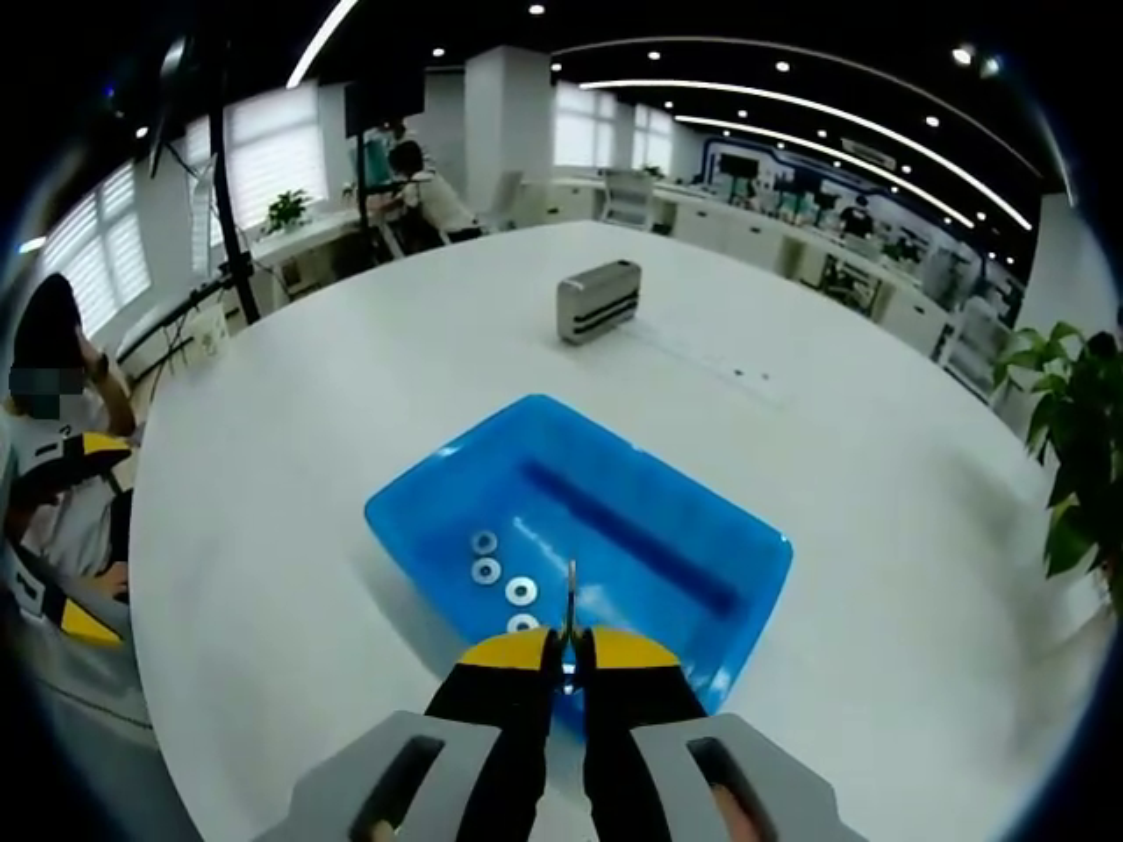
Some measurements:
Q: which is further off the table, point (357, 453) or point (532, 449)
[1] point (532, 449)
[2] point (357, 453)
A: 1
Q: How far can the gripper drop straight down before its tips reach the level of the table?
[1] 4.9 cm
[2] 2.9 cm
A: 1
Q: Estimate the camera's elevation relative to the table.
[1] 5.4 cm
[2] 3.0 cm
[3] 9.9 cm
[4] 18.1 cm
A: 4
